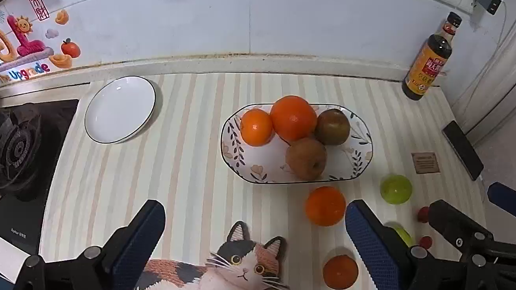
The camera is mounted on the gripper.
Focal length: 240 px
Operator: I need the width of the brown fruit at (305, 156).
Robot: About 64 mm, judging by the image.
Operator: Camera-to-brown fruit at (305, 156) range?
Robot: About 352 mm from the camera.
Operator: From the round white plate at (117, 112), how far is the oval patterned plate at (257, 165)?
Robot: 326 mm
